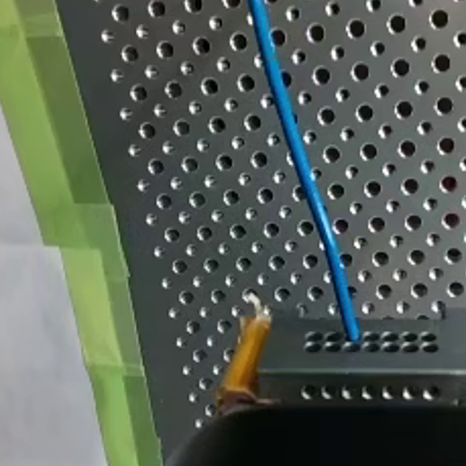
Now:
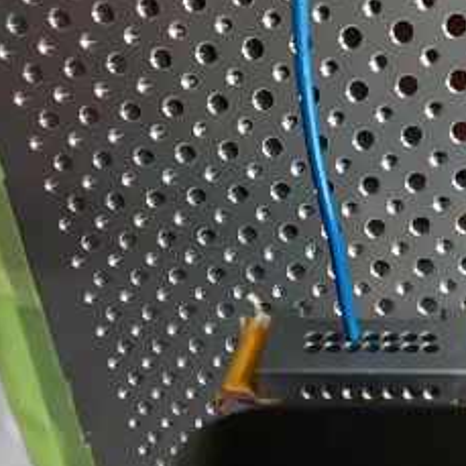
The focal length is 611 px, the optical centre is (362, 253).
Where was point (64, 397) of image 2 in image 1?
[154, 452]
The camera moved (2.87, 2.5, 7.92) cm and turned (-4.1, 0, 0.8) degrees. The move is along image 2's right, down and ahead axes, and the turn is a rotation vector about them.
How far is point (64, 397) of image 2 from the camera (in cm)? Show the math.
In image 1: (154, 452)
Lens distortion: small
Corrected for the turn = (154, 452) rotated by (4.1, 0, -0.8) degrees = (161, 407)
Parallax in x = 161 - 64 = 97 px
Pixels from centre = 161 - 362 = -201 px
Depth = (focal length × move right - pixels from centre × move ahead) / parallax = (611 × 2.87 - (-201) × 7.92) / 97 = (1753.57 - (-1591.92)) / 97 = 3345.49 / 97 = 34.5 cm
